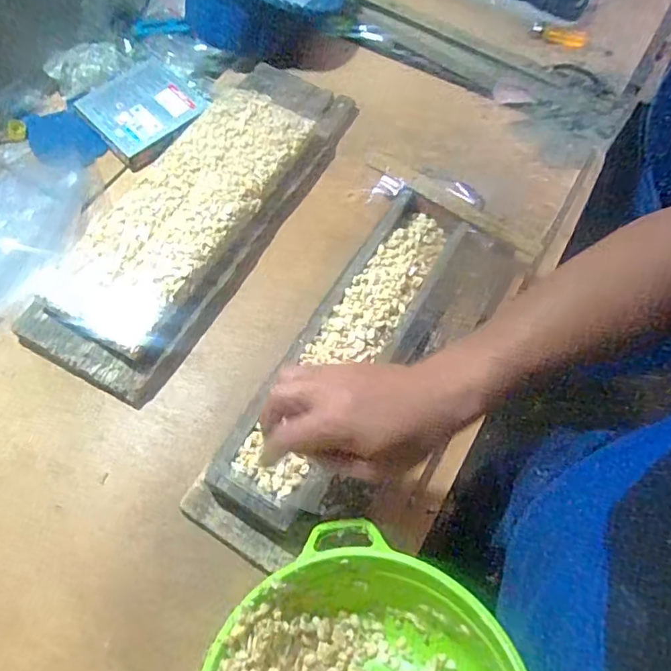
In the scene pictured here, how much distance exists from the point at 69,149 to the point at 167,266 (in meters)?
0.285

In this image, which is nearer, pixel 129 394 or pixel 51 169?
pixel 129 394

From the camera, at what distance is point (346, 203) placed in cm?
68.3

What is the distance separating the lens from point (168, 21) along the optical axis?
74.9 centimetres

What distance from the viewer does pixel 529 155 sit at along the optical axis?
0.749 m

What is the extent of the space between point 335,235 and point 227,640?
46.4 cm

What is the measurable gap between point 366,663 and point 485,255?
1.376ft

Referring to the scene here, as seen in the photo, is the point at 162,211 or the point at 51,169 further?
the point at 51,169

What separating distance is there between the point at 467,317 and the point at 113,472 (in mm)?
408

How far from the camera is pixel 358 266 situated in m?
0.581

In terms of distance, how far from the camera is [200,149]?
61.0 cm

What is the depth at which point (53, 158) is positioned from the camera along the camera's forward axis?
0.658 m

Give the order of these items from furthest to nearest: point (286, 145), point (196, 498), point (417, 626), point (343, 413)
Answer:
point (286, 145)
point (196, 498)
point (417, 626)
point (343, 413)

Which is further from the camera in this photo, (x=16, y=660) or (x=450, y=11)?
(x=450, y=11)

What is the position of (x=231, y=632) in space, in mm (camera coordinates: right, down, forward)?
(-76, 211, 368)

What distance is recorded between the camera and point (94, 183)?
2.099ft

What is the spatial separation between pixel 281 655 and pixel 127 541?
0.178 metres

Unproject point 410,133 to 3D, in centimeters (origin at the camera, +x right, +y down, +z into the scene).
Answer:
(9.8, -27.5, 73.0)

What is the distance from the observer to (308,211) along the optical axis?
66.5 centimetres

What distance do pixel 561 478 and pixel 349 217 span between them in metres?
0.388

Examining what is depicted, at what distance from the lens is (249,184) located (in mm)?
599

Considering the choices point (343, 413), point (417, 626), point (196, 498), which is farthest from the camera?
point (196, 498)

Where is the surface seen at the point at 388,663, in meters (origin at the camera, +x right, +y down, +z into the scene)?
(0.039, 0.255, 0.418)
